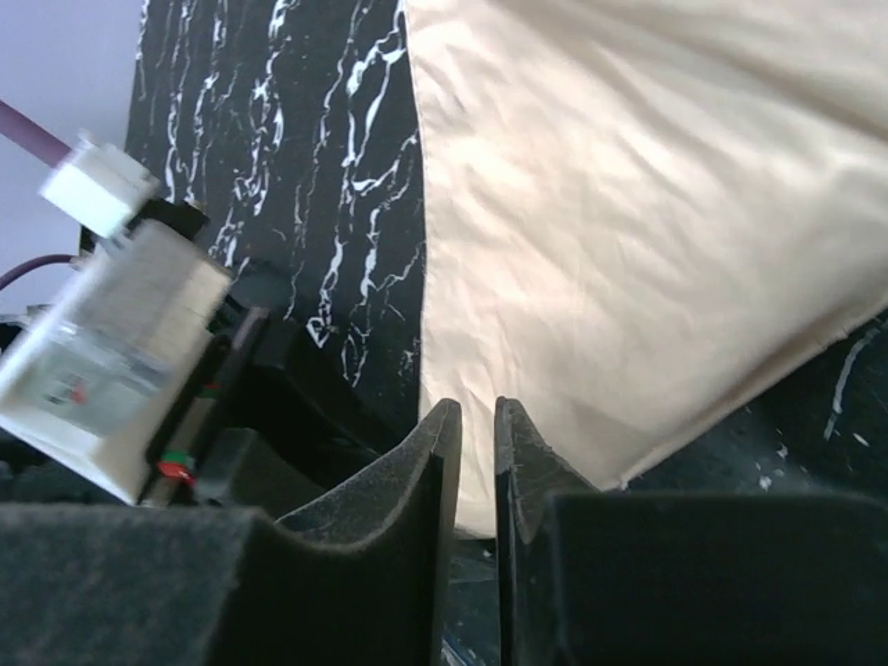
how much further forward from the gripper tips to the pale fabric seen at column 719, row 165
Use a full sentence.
The approach-axis offset between the TCP and the pale fabric seen at column 719, row 165 is 82 mm.

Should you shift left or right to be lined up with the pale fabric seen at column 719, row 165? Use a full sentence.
To reach the pale fabric seen at column 719, row 165, the hand has to go right.

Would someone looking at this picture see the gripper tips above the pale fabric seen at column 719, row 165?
No.

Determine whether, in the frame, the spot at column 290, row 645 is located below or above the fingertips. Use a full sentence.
The spot at column 290, row 645 appears below the fingertips in the frame.

